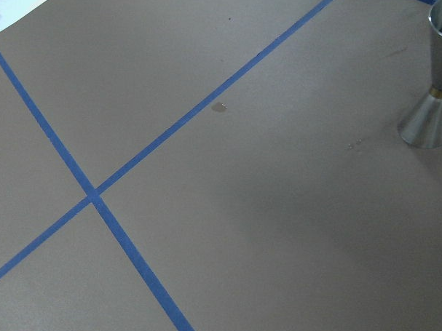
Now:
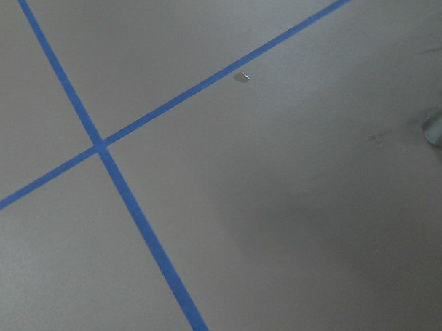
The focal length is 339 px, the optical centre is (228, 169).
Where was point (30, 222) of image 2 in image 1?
[35, 281]
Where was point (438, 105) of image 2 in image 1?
[411, 105]
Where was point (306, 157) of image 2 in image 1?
[291, 176]
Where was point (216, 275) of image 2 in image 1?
[220, 307]
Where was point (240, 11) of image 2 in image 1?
[209, 43]
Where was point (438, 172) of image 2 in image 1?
[421, 171]
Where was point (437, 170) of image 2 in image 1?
[420, 169]
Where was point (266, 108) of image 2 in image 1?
[246, 134]
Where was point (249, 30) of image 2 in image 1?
[220, 61]
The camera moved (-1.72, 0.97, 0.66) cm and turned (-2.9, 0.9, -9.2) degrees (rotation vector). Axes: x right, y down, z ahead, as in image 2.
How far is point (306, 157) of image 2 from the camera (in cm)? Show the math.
In image 1: (291, 176)
Lens distortion: small
Without the rotation = (291, 176) rotated by (2.9, -0.9, 9.2) degrees = (285, 168)
Parallax in x = 285 − 306 = -21 px
Pixels from centre = 285 − 228 = 57 px
Depth = (focal length × move right − pixels from centre × move ahead) ÷ parallax = (339 × (-1.72) − 57 × 0.66) ÷ (-21) = (-583.08 − 37.62) ÷ (-21) = -620.7 ÷ (-21) = 29.6 cm
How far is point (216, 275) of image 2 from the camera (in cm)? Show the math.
In image 1: (220, 307)
Lens distortion: small
Without the rotation = (220, 307) rotated by (2.9, -0.9, 9.2) degrees = (195, 284)
Parallax in x = 195 − 216 = -21 px
Pixels from centre = 195 − 228 = -33 px
Depth = (focal length × move right − pixels from centre × move ahead) ÷ parallax = (339 × (-1.72) − (-33) × 0.66) ÷ (-21) = (-583.08 − (-21.78)) ÷ (-21) = -561.3 ÷ (-21) = 26.7 cm
